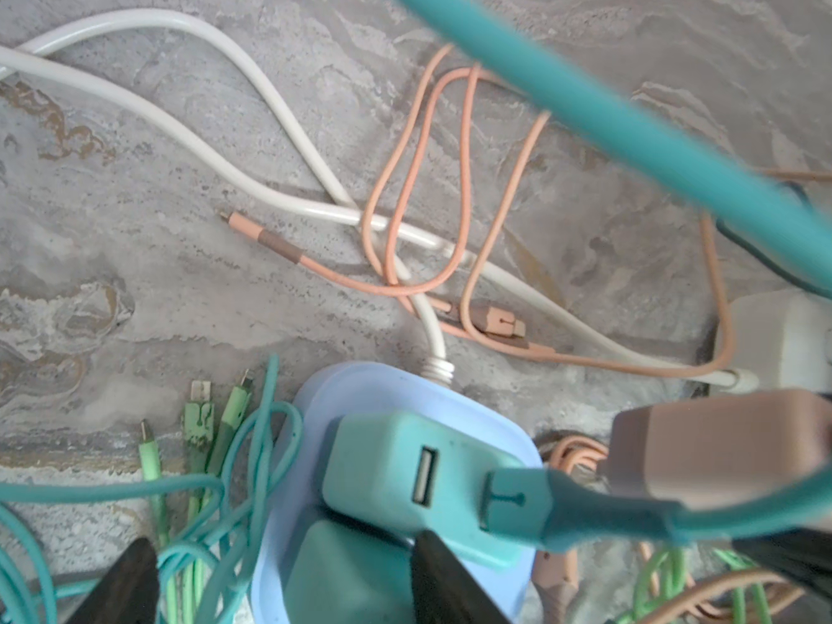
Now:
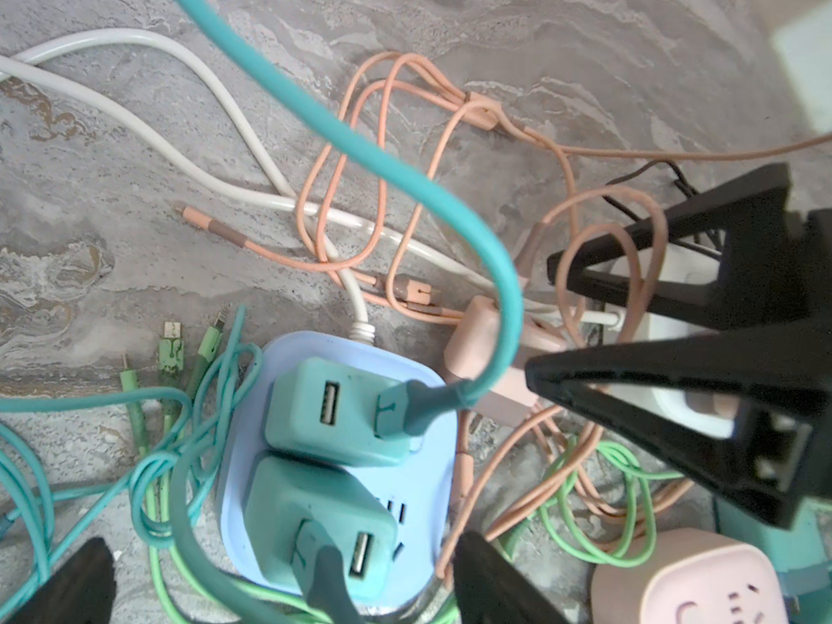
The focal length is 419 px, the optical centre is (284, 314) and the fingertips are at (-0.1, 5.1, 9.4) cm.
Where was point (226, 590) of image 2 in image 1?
out of view
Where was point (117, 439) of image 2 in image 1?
[133, 520]
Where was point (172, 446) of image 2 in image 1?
[197, 534]
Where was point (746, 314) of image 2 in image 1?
out of view
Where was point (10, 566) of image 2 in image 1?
out of view
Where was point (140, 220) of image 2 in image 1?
[165, 255]
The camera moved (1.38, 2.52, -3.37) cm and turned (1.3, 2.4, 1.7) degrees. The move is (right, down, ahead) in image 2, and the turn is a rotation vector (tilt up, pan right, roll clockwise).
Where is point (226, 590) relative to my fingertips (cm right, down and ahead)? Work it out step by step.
Match in image 1: out of view, so can't triangulate
Depth ≈ 9.9 cm
Right of the camera ≈ -1.4 cm
Down from the camera ≈ 6.1 cm
From the fingertips = (right, down, depth) - fingertips = (-1.4, 6.1, 9.9) - (-0.1, 5.1, 9.4) = (-1.3, 1.0, 0.5) cm
If I closed now, would that point be between the fingertips? maybe
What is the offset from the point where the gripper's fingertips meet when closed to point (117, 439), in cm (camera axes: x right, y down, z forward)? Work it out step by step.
Match in image 1: (133, 520)
Lens distortion: small
Without the rotation = (133, 520) rotated by (-1.3, -2.4, -1.7) degrees = (117, 540)
Parallax in y = 540 - 439 = 101 px
Pixels from centre = 540 - 314 = 226 px
Depth = (focal length * move down - pixels from centre * move ahead) / parallax = (419 * 2.52 - 226 * (-3.37)) / 101 = (1055.88 - (-761.62)) / 101 = 1817.5 / 101 = 18.0 cm
Right of the camera ≈ -7.2 cm
Down from the camera ≈ 5.0 cm
From the fingertips = (right, down, depth) - fingertips = (-7.2, 5.0, 18.0) - (-0.1, 5.1, 9.4) = (-7.1, -0.1, 8.6) cm
If I closed now, would that point be between the fingertips? no
